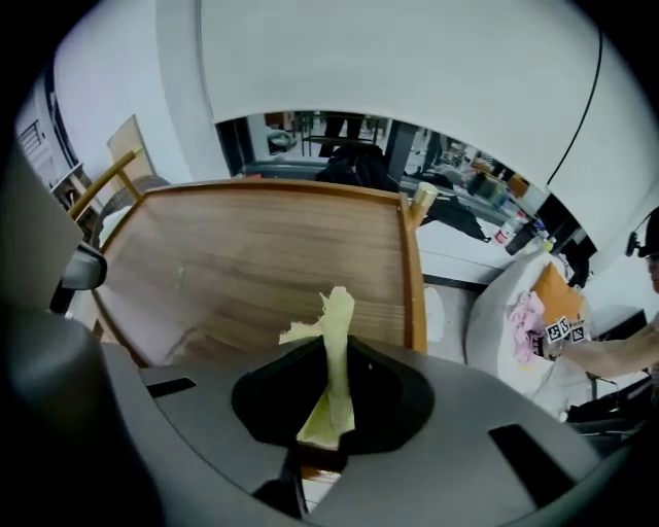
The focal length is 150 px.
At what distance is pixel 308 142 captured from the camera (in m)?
1.317

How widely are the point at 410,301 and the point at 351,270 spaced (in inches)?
2.44

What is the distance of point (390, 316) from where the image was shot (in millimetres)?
129

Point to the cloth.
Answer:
[335,340]

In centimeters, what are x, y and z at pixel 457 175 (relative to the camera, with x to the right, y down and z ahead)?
(94.3, -67.3, 93.5)

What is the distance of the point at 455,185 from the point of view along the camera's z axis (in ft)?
3.062

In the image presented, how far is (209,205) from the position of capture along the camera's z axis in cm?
21.1

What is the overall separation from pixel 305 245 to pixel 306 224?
0.106 feet

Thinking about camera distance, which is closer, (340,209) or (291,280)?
(291,280)

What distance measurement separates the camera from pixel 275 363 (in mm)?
62

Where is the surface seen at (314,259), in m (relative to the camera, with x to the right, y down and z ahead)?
(-0.022, -0.002, 0.160)

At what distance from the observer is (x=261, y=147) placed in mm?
937

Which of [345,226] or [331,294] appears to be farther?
[345,226]

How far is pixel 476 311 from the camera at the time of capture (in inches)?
27.34

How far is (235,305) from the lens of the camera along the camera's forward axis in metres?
0.131

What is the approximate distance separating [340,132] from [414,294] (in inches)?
73.10

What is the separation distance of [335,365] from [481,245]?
920 mm
